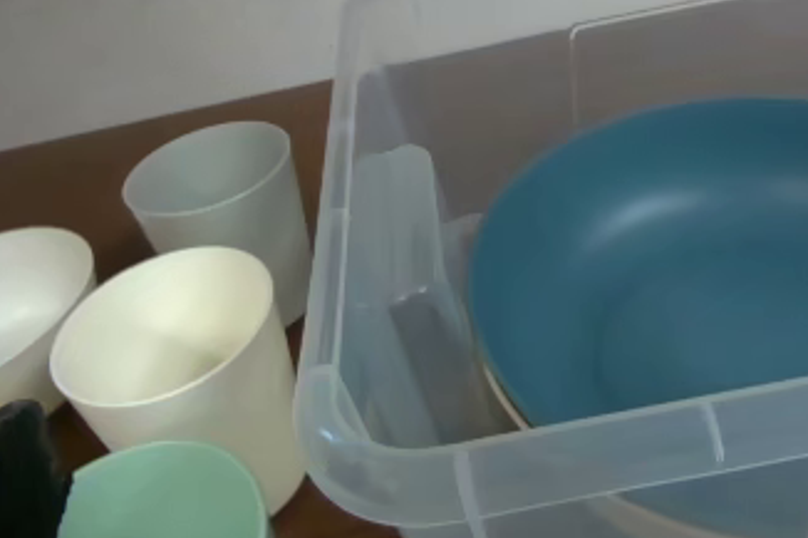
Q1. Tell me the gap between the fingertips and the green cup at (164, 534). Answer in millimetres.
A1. Looks like 177 mm.

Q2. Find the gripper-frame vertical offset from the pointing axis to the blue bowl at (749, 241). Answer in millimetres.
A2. The up/down offset of the blue bowl at (749, 241) from the tool axis, in the gripper's own frame, is 103 mm down.

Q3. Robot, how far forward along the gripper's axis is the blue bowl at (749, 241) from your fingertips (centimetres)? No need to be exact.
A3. Close to 21 cm.

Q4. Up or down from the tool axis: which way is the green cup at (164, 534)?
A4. In the gripper's own frame, pointing straight at the green cup at (164, 534) requires the gripper to move down.

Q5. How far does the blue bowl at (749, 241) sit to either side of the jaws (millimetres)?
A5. Roughly 122 mm right for the blue bowl at (749, 241).

